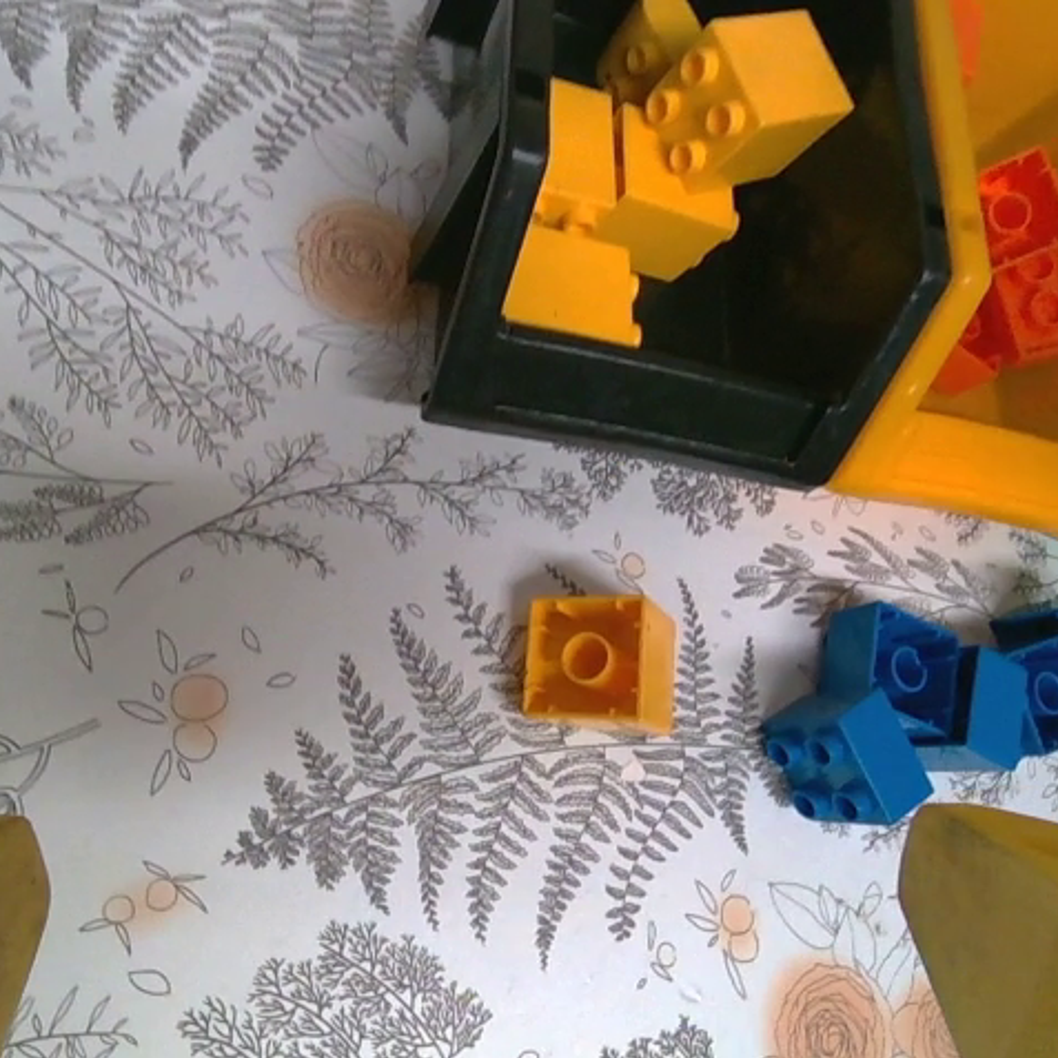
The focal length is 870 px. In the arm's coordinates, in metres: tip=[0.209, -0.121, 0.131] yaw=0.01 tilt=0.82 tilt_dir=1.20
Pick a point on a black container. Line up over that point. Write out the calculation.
Black container: pixel (670, 422)
Going straight down, the gripper lands at: (280, 823)
Error right in the picture ≈ 0.091 m
Error up in the picture ≈ 0.099 m
Picture right, in the arm's axes = (cos(yaw), sin(yaw)) = (cos(0.01), sin(0.01)) = (1.000, 0.010)
Picture up, in the arm's axes = (-sin(yaw), cos(yaw)) = (-0.010, 1.000)
Move = error right × picture right + error up × picture up = 0.091 × (1.000, 0.010) + 0.099 × (-0.010, 1.000) = (0.090, 0.100) m
New position = tip + move = (0.209, -0.121) + (0.090, 0.100) = (0.299, -0.021) m
Length of the move = √(0.090² + 0.100²) = 0.135 m
Lined up before moving (within 0.02 m)? 0.135 ≥ 0.02, so no
